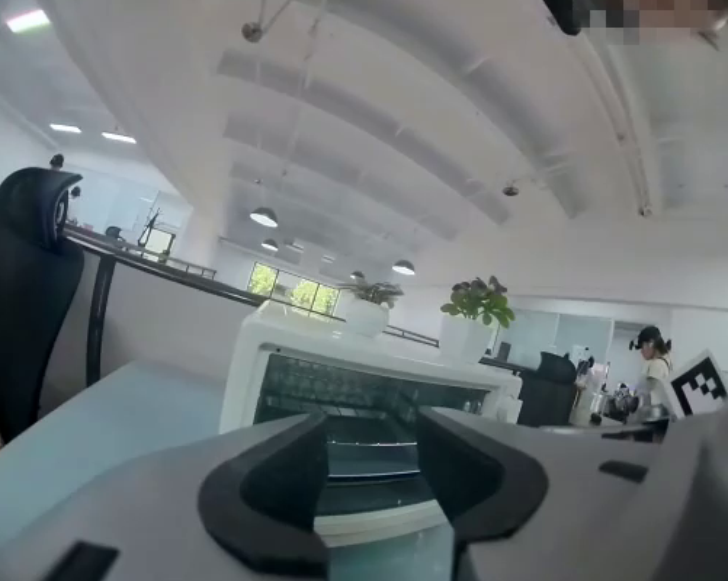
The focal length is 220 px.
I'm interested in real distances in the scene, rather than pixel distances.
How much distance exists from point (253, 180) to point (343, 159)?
2.02 meters

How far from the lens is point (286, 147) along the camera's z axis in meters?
3.33

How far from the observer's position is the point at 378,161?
10.935 feet

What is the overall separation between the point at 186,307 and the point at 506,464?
679mm

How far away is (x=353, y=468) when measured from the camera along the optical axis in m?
0.25

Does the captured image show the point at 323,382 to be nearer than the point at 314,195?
Yes

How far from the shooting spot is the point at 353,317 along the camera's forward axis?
0.28 m

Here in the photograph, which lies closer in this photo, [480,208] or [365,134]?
[365,134]

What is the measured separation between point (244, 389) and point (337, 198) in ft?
14.93

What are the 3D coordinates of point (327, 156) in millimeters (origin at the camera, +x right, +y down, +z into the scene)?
(-624, -2293, 3419)

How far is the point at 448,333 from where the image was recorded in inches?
13.49

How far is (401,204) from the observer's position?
411.1 centimetres

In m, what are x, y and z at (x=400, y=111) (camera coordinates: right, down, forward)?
(0.454, -2.345, 2.406)

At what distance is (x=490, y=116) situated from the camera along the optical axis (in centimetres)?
193.8

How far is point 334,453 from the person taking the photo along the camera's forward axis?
10.82 inches

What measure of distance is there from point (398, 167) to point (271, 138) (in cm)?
220.7

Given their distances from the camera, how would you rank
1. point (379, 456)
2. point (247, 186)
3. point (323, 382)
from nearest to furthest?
point (379, 456) → point (323, 382) → point (247, 186)

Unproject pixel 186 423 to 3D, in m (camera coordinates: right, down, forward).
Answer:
(-0.330, 0.241, 0.302)

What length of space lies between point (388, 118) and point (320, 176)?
169.9cm

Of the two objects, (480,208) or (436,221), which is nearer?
(480,208)

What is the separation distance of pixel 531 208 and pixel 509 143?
53.60 inches

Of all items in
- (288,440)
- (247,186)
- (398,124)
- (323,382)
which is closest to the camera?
(288,440)

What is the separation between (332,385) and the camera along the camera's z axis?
0.45m
